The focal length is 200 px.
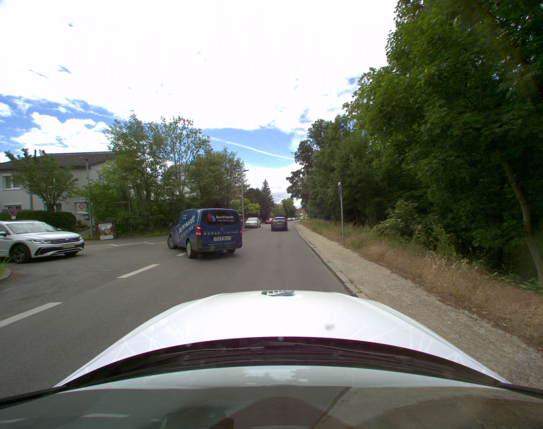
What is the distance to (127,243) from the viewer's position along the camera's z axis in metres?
13.6

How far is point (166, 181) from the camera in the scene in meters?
16.8

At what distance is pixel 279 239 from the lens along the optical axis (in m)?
13.1

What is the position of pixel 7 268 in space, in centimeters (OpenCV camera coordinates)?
(-797, 163, 603)

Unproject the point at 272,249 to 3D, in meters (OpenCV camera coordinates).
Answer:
(-0.16, 1.66, 9.55)

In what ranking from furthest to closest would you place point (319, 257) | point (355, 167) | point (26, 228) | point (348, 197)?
1. point (348, 197)
2. point (355, 167)
3. point (26, 228)
4. point (319, 257)

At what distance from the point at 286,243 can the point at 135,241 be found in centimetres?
1088

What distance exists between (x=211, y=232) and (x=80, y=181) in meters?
20.7

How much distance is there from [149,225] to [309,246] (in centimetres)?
1486

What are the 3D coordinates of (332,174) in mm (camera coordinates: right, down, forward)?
(4787, -3205, 17066)

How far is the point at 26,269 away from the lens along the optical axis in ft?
21.6

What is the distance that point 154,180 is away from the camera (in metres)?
17.8

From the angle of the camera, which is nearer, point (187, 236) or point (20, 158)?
point (187, 236)

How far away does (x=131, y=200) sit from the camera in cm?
1781

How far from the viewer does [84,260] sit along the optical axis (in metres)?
8.00

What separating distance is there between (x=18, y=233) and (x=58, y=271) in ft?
16.7

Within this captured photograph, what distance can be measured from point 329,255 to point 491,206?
6.20m

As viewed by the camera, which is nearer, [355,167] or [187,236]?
[187,236]

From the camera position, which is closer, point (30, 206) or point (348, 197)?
point (348, 197)

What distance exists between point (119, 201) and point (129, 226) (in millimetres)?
2219

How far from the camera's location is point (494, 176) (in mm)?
6037

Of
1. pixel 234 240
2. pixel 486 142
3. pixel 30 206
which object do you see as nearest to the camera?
pixel 486 142

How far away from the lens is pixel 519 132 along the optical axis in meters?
3.85
